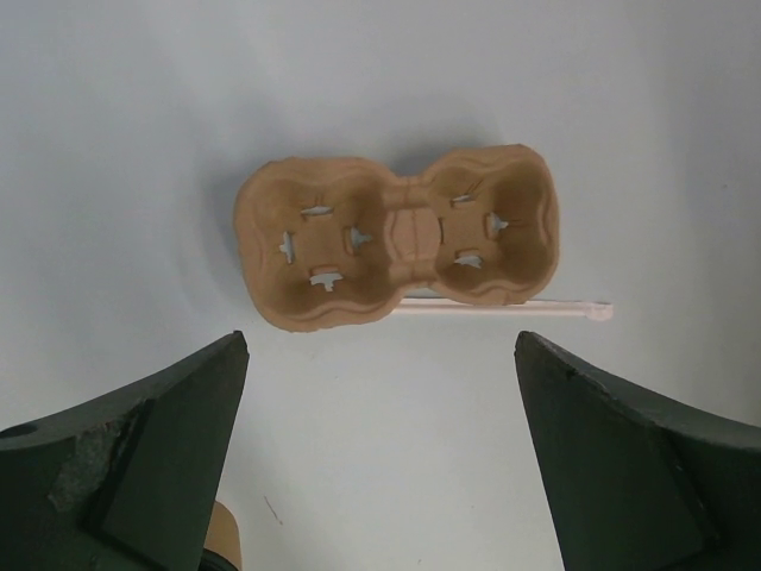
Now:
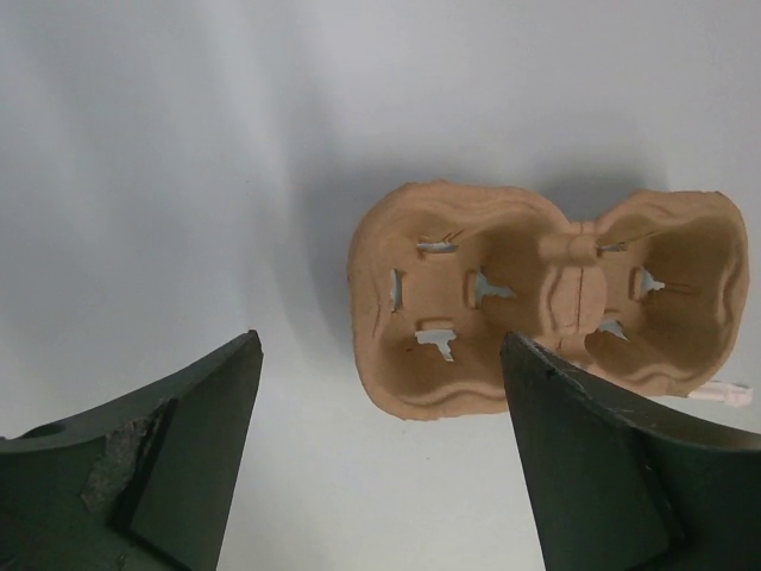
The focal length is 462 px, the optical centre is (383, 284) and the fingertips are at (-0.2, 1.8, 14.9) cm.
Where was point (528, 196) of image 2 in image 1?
[361, 161]
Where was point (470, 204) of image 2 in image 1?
[315, 171]
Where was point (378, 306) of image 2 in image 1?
[260, 250]
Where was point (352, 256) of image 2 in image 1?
[235, 217]
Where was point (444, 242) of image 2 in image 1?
[318, 206]
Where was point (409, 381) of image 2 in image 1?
[295, 305]
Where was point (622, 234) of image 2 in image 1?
[457, 185]
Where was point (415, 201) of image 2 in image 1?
[275, 174]
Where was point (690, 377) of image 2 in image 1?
[525, 289]
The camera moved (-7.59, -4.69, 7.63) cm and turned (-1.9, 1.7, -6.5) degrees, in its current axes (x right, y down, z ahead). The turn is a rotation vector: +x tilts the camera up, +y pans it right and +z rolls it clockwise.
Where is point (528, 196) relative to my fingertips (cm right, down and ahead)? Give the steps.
Same point in image 1: (361, 161)
Lens distortion: small
Corrected for the turn = (361, 161) rotated by (1.9, -1.7, 6.5) degrees = (362, 142)
Disparity in x = 362 − 528 = -166 px
Pixels from centre = 362 − 383 = -21 px
Depth = (focal length × move right − pixels from centre × move ahead) ÷ disparity = (462 × (-7.59) − (-21) × 7.63) ÷ (-166) = (-3506.58 − (-160.23)) ÷ (-166) = -3346.35 ÷ (-166) = 20.2 cm
Right of the camera = (x − centre x) × depth ÷ focal length = (528 − 383) × 20.2 ÷ 462 = 6.3 cm
Down from the camera = (y − centre y) × depth ÷ focal length = (196 − 284) × 20.2 ÷ 462 = -3.8 cm
From the fingertips = (right, down, depth) − fingertips = (6.3, -3.8, 20.2) − (-0.2, 1.8, 14.9) = (6.5, -5.6, 5.3) cm
Between the fingers? no
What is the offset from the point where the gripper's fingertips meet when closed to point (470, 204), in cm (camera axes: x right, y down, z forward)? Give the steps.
Same point in image 1: (315, 171)
Lens distortion: small
Corrected for the turn = (315, 171) rotated by (1.9, -1.7, 6.5) degrees = (315, 146)
Disparity in x = 315 − 470 = -155 px
Pixels from centre = 315 − 383 = -68 px
Depth = (focal length × move right − pixels from centre × move ahead) ÷ disparity = (462 × (-7.59) − (-68) × 7.63) ÷ (-155) = (-3506.58 − (-518.84)) ÷ (-155) = -2987.74 ÷ (-155) = 19.3 cm
Right of the camera = (x − centre x) × depth ÷ focal length = (470 − 383) × 19.3 ÷ 462 = 3.6 cm
Down from the camera = (y − centre y) × depth ÷ focal length = (204 − 284) × 19.3 ÷ 462 = -3.3 cm
From the fingertips = (right, down, depth) − fingertips = (3.6, -3.3, 19.3) − (-0.2, 1.8, 14.9) = (3.8, -5.1, 4.4) cm
Between the fingers? no
